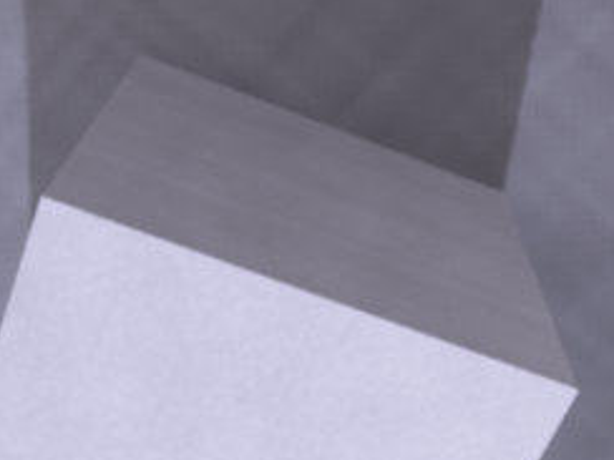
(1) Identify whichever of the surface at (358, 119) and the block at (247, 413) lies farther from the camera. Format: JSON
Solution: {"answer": "surface at (358, 119)"}
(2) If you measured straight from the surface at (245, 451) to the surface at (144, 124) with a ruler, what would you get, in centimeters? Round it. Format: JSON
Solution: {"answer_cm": 4}
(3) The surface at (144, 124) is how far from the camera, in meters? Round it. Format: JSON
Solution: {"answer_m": 0.13}
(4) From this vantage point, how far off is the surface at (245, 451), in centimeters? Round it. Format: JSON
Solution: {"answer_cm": 11}
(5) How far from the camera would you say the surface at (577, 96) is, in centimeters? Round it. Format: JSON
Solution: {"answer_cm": 15}
